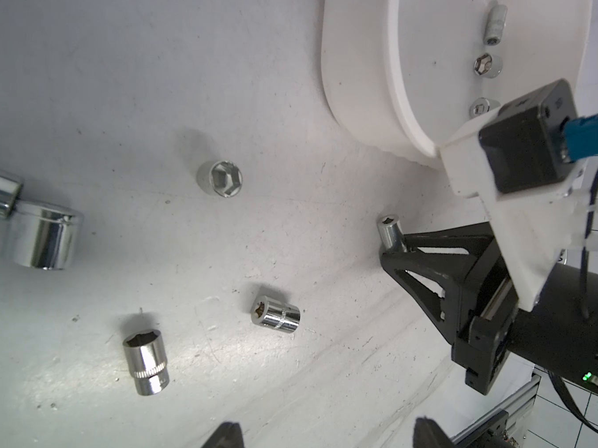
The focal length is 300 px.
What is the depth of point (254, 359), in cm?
19.0
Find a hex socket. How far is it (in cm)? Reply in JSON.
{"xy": [220, 178], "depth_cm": 13.5}
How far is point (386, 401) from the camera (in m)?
0.305
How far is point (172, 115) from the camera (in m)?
0.132
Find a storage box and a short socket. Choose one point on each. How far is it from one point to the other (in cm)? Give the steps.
Storage box: pixel (363, 90), depth ≈ 14.3 cm
Short socket: pixel (276, 315), depth ≈ 17.3 cm
Gap across the image ≈ 11.6 cm
Depth gap = 17.3 − 14.3 = 3.0 cm
Total distance = √(gap across the image² + depth gap²) = √(11.6² + 3.0²) = 12.0 cm
